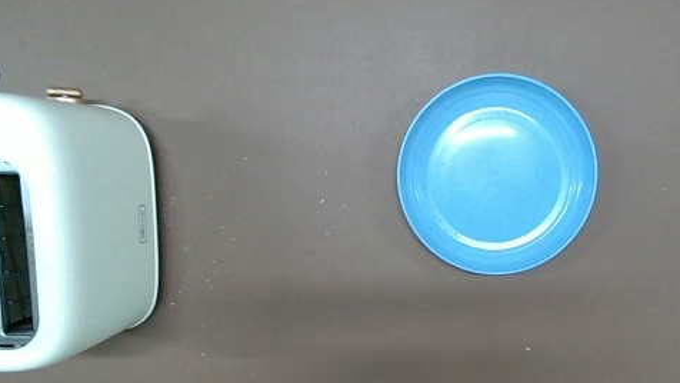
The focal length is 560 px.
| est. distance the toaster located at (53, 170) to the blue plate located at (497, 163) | 0.388 m |
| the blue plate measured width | 0.199 m |
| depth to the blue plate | 0.560 m |
